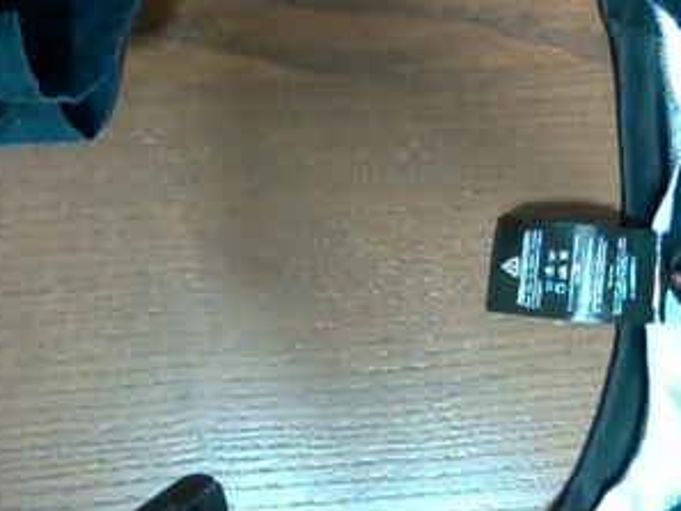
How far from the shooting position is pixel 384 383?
0.752 feet

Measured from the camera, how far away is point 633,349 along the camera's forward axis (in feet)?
0.748

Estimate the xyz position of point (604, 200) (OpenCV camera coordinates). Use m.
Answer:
(0.085, -0.018, 0.230)

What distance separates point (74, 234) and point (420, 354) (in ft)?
0.348

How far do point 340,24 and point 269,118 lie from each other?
0.119ft

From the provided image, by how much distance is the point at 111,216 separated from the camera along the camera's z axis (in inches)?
9.00

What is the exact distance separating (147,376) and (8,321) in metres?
0.041

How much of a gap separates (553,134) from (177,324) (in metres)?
0.128

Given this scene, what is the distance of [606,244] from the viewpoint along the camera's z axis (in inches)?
8.86

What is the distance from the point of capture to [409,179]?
9.04 inches

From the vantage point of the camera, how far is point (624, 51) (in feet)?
0.749

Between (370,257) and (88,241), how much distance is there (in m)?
0.081

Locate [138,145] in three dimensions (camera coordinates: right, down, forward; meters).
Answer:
(-0.057, -0.032, 0.229)

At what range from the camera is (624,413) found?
0.748 feet

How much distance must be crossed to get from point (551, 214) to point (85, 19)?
5.50 inches

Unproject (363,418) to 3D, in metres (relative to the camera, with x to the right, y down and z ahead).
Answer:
(0.008, 0.049, 0.229)

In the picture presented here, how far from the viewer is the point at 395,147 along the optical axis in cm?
22.9

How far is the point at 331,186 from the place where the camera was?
229mm
